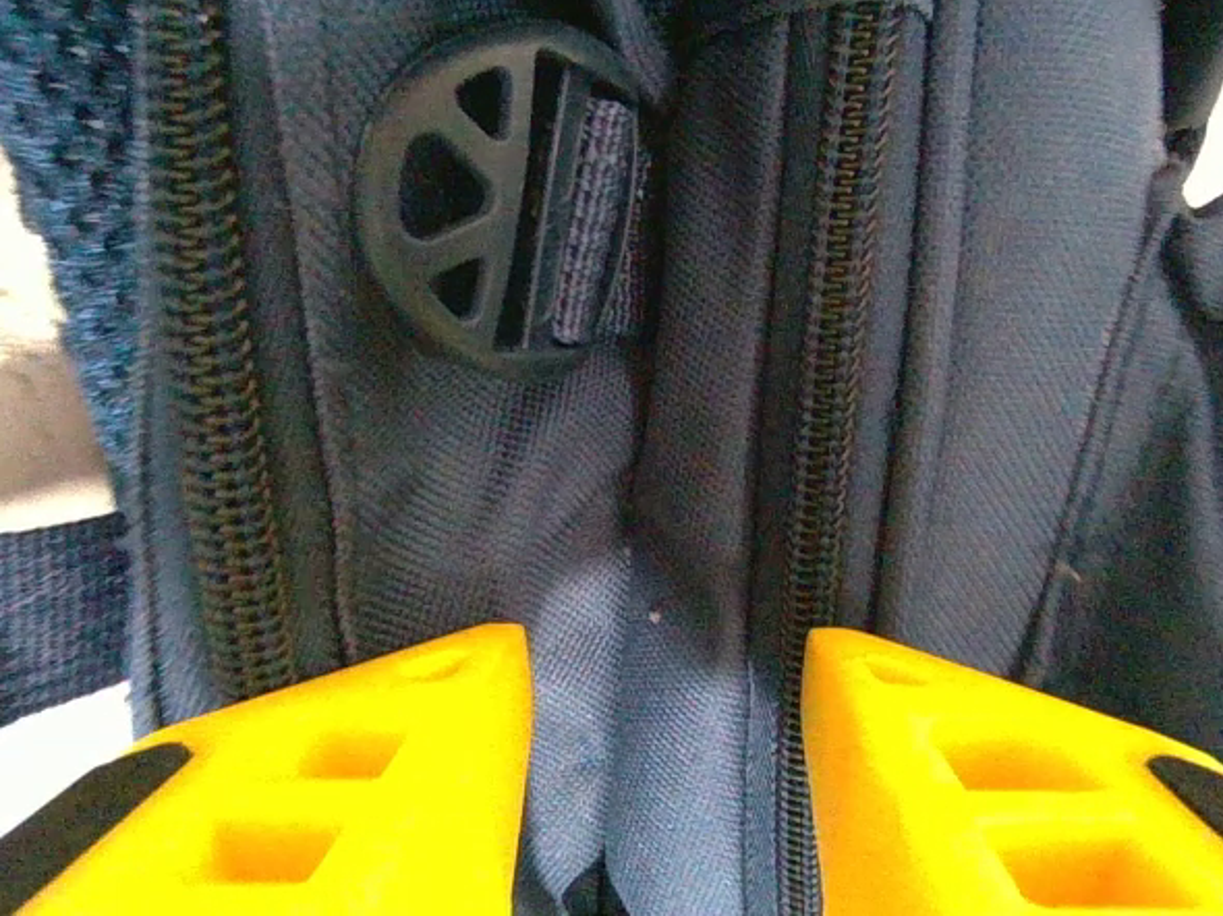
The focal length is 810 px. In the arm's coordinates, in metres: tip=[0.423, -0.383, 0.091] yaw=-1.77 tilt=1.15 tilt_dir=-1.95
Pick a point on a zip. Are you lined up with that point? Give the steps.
Zip: at (195, 251)
Spot straight below the gripper: (553, 620)
Offset right in the image ≈ -0.012 m
Offset up in the image ≈ 0.052 m
Image right, in the arm's axes = (cos(yaw), sin(yaw)) = (cos(-1.77), sin(-1.77)) = (-0.198, -0.980)
Image up, in the arm's axes = (-sin(yaw), cos(yaw)) = (0.980, -0.198)
Move = offset right × image right + offset up × image up = -0.012 × (-0.198, -0.980) + 0.052 × (0.980, -0.198) = (0.053, 0.001) m
Goal = tip + move = (0.423, -0.383) + (0.053, 0.001) = (0.476, -0.382) m
Distance to move = √(0.053² + 0.001²) = 0.053 m
Lined up (within 0.02 m)? 0.053 ≥ 0.02, so no
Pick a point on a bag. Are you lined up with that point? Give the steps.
Bag: at (670, 295)
Spot straight below the gripper: (553, 620)
Offset right in the image ≈ 0.025 m
Offset up in the image ≈ 0.035 m
Image right, in the arm's axes = (cos(yaw), sin(yaw)) = (cos(-1.77), sin(-1.77)) = (-0.198, -0.980)
Image up, in the arm's axes = (-sin(yaw), cos(yaw)) = (0.980, -0.198)
Move = offset right × image right + offset up × image up = 0.025 × (-0.198, -0.980) + 0.035 × (0.980, -0.198) = (0.029, -0.031) m
Goal = tip + move = (0.423, -0.383) + (0.029, -0.031) = (0.452, -0.414) m
Distance to move = √(0.029² + (-0.031)²) = 0.042 m
Lined up (within 0.02 m)? 0.042 ≥ 0.02, so no
